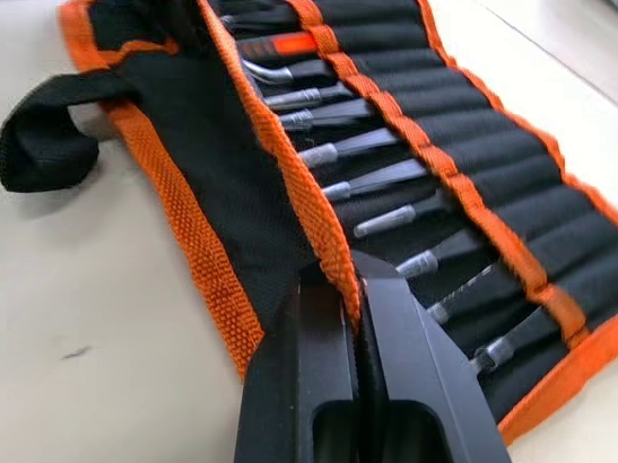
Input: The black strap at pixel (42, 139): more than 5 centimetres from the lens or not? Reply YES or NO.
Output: YES
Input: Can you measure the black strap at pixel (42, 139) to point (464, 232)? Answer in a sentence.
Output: The Euclidean distance from the black strap at pixel (42, 139) to point (464, 232) measures 13.1 centimetres.
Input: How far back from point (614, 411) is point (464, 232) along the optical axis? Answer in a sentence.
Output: From the viewpoint, point (464, 232) is farther than point (614, 411) by approximately 2.7 centimetres.
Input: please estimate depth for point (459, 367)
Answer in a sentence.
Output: The camera's distance to point (459, 367) comes out to 6.4 centimetres.
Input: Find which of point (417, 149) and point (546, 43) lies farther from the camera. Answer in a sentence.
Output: For point (417, 149) versus point (546, 43), the deeper object is point (546, 43).
